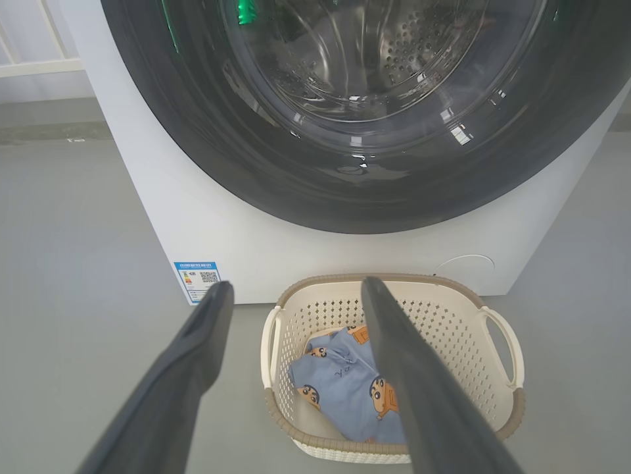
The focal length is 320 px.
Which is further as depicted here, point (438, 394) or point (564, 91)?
point (564, 91)

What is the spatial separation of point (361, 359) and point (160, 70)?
0.395 metres

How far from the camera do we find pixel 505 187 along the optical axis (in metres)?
0.371

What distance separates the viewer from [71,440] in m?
0.427

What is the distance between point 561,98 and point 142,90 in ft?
1.299

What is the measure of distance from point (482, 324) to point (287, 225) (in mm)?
283

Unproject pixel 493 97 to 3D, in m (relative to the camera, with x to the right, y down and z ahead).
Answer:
(0.182, -0.143, 0.338)

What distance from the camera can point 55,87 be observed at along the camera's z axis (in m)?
0.996

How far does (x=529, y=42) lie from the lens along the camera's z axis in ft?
0.978

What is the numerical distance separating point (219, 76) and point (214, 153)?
0.077 metres

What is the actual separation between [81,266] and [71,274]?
24mm

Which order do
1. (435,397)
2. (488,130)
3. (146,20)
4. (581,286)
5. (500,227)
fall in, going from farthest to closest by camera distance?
(581,286) → (500,227) → (488,130) → (146,20) → (435,397)

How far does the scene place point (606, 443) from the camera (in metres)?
0.428

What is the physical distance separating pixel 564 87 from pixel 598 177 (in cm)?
82.7

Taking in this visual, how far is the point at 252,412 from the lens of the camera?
0.461 meters

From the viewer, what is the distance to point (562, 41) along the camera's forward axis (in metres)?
0.283

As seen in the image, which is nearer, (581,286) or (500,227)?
(500,227)

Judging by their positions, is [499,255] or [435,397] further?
[499,255]

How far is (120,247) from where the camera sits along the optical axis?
2.299 feet

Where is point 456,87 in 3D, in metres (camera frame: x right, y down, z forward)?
(0.153, -0.163, 0.359)

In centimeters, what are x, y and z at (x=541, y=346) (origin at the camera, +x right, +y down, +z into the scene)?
(36.0, 17.6, 53.4)

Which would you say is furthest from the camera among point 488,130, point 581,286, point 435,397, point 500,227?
point 581,286

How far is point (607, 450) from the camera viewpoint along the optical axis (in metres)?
0.422
